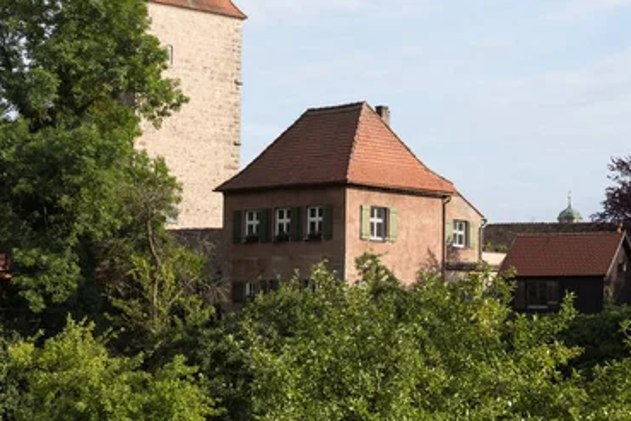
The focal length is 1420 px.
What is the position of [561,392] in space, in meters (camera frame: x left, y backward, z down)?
(-2.27, -13.07, 1.67)

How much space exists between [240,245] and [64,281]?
573cm

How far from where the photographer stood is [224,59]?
53394 millimetres

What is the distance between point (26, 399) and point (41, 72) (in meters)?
8.84

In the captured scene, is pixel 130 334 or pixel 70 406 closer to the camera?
pixel 70 406

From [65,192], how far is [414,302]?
20.0 m

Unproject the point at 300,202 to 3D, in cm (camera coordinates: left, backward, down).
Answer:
(43, -3971, -22)

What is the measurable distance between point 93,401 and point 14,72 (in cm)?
1384

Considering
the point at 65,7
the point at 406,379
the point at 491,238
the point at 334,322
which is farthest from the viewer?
the point at 491,238

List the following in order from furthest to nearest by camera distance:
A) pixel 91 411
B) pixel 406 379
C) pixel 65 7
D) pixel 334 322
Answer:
1. pixel 65 7
2. pixel 91 411
3. pixel 334 322
4. pixel 406 379

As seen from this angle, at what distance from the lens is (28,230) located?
3779cm

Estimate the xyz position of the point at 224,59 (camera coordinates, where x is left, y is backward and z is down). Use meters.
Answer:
(3.41, -53.39, -5.70)

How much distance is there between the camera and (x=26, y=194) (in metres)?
37.9

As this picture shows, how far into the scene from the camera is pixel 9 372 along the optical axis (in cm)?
3901

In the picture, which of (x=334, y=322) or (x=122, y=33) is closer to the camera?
(x=334, y=322)

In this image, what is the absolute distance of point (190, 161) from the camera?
51088 mm

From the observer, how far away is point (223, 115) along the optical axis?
173 ft

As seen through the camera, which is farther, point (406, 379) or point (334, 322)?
point (334, 322)

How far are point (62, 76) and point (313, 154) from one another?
288 inches

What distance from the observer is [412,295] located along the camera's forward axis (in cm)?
2026

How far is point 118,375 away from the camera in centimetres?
2761

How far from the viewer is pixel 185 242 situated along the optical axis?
140 ft

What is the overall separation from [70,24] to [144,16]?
8.58 feet
